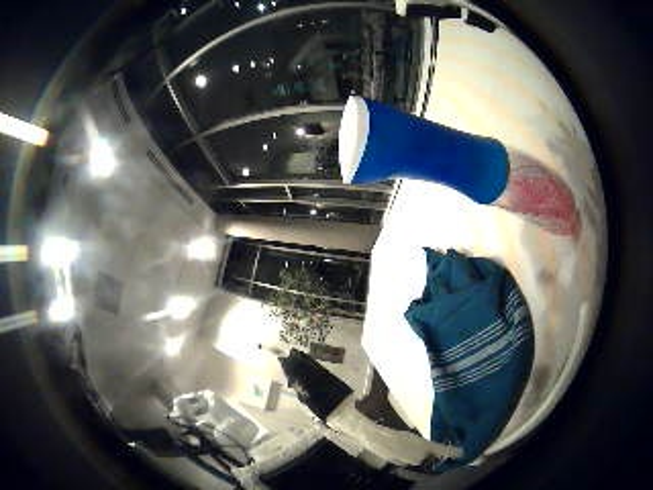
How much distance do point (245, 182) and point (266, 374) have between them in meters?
4.072

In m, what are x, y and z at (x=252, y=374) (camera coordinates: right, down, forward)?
(-1.587, 2.964, 2.543)

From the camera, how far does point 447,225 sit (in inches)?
12.89

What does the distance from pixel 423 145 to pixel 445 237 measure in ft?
1.239

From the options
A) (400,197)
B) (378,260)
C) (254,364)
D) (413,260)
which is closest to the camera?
(413,260)

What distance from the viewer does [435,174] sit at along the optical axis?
0.239 feet

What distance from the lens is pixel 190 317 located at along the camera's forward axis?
110.18 inches

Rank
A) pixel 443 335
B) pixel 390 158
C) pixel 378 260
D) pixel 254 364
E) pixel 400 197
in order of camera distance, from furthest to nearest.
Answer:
1. pixel 254 364
2. pixel 378 260
3. pixel 400 197
4. pixel 443 335
5. pixel 390 158

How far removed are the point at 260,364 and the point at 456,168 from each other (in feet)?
13.372

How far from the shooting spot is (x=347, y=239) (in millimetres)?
2951

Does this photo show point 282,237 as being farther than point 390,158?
Yes

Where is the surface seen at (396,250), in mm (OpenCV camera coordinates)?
(379, 48, 762)

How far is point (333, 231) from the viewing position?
301.4cm

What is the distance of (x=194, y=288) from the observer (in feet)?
10.017

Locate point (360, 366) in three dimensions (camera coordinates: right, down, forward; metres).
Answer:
(0.743, 2.569, 2.584)

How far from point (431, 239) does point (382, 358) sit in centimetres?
59.8

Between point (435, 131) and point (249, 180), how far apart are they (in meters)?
3.338

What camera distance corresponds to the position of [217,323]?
3.150 meters

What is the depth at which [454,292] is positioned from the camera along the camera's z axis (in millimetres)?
210

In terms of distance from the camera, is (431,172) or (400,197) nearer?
(431,172)

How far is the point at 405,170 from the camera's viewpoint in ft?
0.243

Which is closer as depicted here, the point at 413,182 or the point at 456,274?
the point at 456,274

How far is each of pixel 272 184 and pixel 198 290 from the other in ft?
10.601
